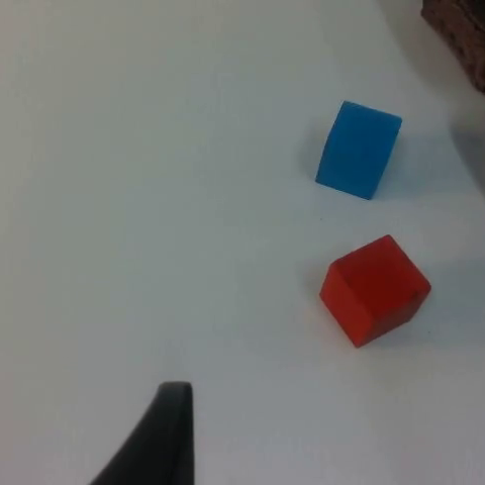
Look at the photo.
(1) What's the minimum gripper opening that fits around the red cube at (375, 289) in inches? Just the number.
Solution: 2.6
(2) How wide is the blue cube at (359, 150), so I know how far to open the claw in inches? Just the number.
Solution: 1.9
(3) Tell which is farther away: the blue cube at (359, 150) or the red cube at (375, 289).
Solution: blue cube
